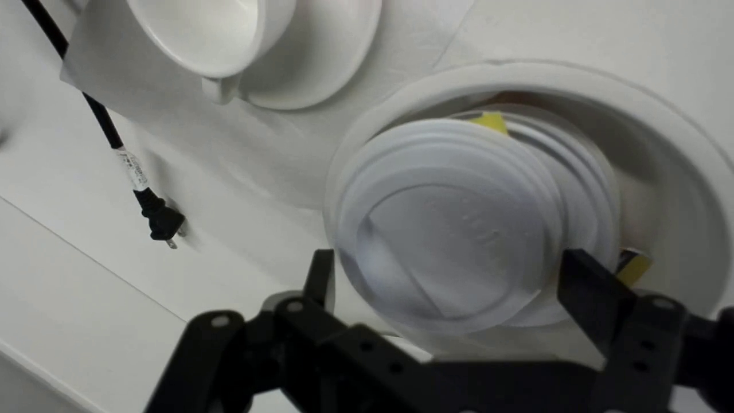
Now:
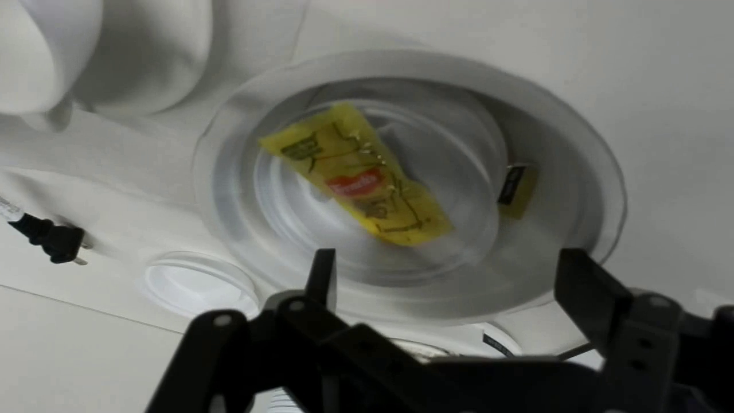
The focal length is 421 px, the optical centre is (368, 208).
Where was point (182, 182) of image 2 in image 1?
[290, 184]
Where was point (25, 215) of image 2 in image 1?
[147, 189]
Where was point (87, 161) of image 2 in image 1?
[219, 147]
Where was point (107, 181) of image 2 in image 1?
[227, 169]
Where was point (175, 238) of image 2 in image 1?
[260, 241]
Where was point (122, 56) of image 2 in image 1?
[289, 55]
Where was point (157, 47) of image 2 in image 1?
[321, 51]
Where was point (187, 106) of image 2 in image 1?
[322, 111]
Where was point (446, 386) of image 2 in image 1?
on the gripper
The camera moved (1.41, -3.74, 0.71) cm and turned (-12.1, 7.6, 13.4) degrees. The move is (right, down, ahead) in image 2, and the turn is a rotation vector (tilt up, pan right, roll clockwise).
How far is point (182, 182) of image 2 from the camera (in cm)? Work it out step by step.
In image 1: (290, 184)
Lens distortion: small
Without the rotation = (290, 184) rotated by (12.1, -7.6, -13.4) degrees = (213, 118)
Parallax in y = 118 - 182 = -64 px
Pixels from centre = 118 - 208 = -90 px
Depth = (focal length * move down - pixels from centre * move ahead) / parallax = (421 * (-3.74) - (-90) * 0.71) / (-64) = (-1574.54 - (-63.9)) / (-64) = -1510.64 / (-64) = 23.6 cm
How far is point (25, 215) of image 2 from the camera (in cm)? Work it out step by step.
In image 1: (147, 189)
Lens distortion: small
Without the rotation = (147, 189) rotated by (12.1, -7.6, -13.4) degrees = (56, 158)
Parallax in y = 158 - 215 = -57 px
Pixels from centre = 158 - 208 = -50 px
Depth = (focal length * move down - pixels from centre * move ahead) / parallax = (421 * (-3.74) - (-50) * 0.71) / (-57) = (-1574.54 - (-35.5)) / (-57) = -1539.04 / (-57) = 27.0 cm
